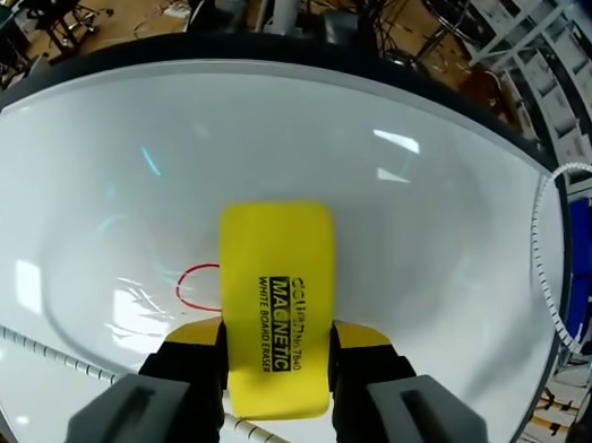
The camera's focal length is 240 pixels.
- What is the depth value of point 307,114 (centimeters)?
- It's roughly 14.3 cm from the lens.
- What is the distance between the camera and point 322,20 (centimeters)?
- I'd estimate 70.2 cm.
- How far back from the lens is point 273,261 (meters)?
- Looks like 0.094 m.
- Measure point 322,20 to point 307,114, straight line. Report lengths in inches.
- That's roughly 36.6 in.
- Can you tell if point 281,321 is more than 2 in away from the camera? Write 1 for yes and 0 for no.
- 1
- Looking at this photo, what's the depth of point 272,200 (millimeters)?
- I'd estimate 132 mm.
